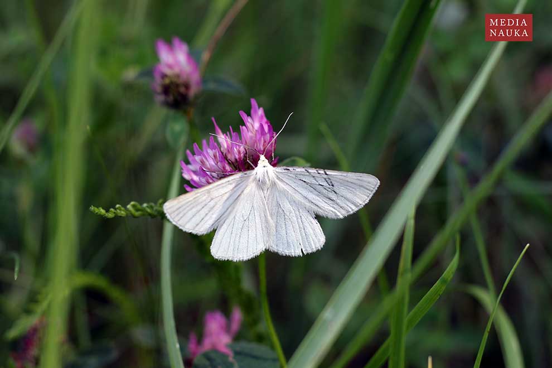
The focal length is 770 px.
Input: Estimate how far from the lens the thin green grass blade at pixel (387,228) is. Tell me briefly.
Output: Looks like 13.3 centimeters.
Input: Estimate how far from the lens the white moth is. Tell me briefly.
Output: Looks like 15.9 centimeters.
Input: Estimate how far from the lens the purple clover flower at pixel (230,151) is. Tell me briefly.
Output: Looks like 16.3 centimeters.
